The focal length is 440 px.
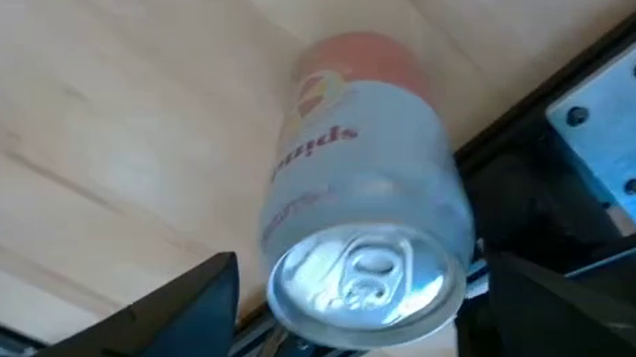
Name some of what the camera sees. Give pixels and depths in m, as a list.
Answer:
- can (361, 250): 0.102 m

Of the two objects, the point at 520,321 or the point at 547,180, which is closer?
the point at 520,321

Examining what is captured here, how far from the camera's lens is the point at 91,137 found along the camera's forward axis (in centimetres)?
24.1

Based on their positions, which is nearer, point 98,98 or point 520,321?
point 520,321

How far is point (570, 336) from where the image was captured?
0.077m

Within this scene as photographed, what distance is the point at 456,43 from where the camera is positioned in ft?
0.665

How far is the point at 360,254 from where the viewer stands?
0.336 ft

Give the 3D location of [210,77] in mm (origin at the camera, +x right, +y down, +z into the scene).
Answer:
(-53, -49, 218)

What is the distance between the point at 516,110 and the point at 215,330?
0.610 ft

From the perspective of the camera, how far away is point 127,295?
0.315 meters

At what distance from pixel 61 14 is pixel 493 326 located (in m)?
0.226

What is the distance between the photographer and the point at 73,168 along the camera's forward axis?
0.253 meters

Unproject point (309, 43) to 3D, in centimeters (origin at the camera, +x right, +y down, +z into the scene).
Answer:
(-0.4, -6.2, 20.6)

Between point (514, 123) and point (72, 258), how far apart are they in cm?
28.6

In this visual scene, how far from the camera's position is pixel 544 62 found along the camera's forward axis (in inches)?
8.07

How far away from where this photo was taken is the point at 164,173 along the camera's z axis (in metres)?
0.252

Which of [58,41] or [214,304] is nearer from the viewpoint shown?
[214,304]
